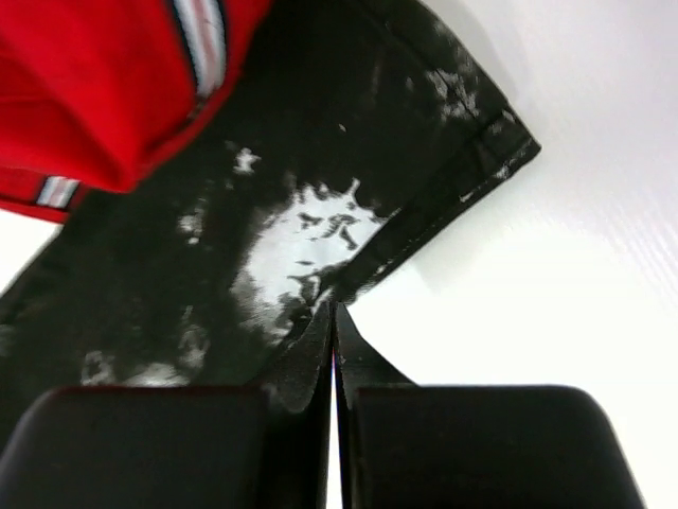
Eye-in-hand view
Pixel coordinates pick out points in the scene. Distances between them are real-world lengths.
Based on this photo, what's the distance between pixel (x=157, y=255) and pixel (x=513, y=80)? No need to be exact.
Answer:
Approx. 21 cm
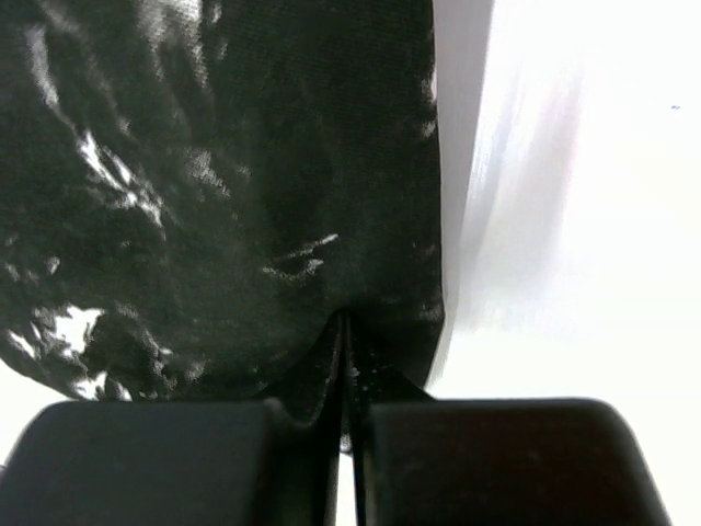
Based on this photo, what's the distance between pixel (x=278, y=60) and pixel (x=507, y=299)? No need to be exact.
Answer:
Approx. 10 cm
